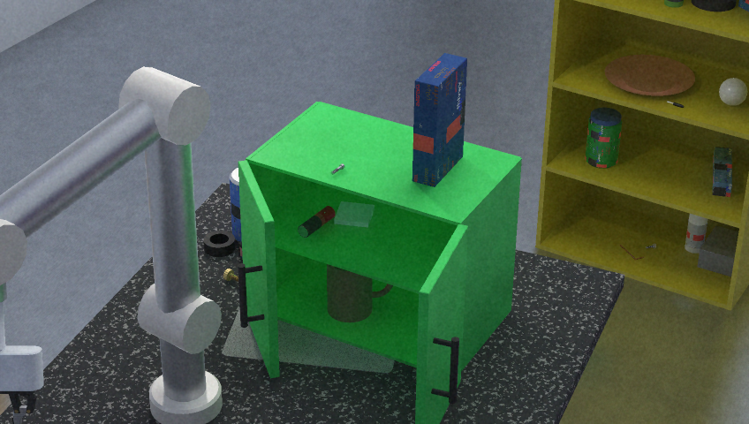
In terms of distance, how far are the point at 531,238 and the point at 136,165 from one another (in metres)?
1.241

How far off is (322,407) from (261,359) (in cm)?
14.9

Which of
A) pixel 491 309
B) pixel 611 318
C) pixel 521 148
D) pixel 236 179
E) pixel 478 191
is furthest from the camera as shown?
pixel 521 148

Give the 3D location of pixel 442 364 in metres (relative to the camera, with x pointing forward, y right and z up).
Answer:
(2.116, 0.096, -0.214)

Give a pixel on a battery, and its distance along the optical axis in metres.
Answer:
[316,222], 2.325 metres

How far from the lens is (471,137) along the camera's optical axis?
4.788 m

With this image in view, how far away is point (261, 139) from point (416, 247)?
2.522m

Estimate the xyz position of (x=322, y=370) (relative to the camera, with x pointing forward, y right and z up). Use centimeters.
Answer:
(227.5, -7.8, -23.9)

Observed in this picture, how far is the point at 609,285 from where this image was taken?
97.14 inches

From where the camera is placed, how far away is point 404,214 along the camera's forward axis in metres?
2.379

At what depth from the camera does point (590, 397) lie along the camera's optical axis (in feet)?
12.164

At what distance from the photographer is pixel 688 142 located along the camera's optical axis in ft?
13.791

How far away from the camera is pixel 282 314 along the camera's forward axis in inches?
93.88

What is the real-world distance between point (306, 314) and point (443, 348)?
1.147ft

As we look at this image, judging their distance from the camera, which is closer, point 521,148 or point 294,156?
point 294,156

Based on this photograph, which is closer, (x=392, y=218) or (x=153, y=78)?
(x=153, y=78)

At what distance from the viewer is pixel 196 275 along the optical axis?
2.063 m

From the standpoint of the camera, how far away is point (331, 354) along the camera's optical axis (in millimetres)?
2307
